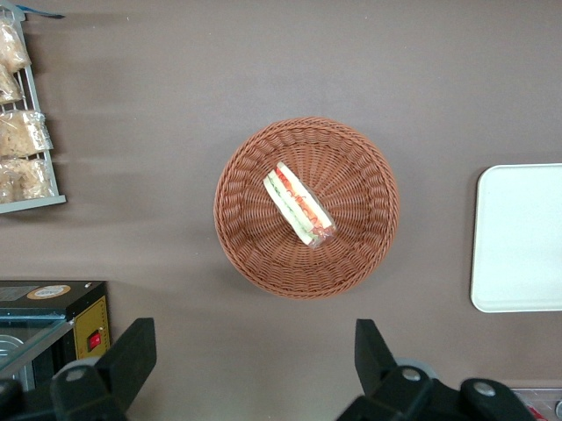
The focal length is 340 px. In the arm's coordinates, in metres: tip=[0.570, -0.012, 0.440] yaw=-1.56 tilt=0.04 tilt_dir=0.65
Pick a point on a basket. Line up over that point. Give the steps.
Basket: at (332, 158)
Going straight down, the gripper lands at: (281, 212)
Gap right in the picture ≈ 0.086 m
Gap up in the picture ≈ 0.091 m
Picture right, in the arm's axes = (cos(yaw), sin(yaw)) = (cos(-1.56), sin(-1.56)) = (0.011, -1.000)
Picture up, in the arm's axes = (-sin(yaw), cos(yaw)) = (1.000, 0.011)
Move = gap right * picture right + gap up * picture up = 0.086 * (0.011, -1.000) + 0.091 * (1.000, 0.011) = (0.092, -0.085) m
Target = tip + move = (0.570, -0.012) + (0.092, -0.085) = (0.662, -0.097) m
Length of the move = sqrt(0.092^2 + (-0.085)^2) = 0.125 m
Lined up to begin with (within 0.02 m)? 0.125 >= 0.02, so no
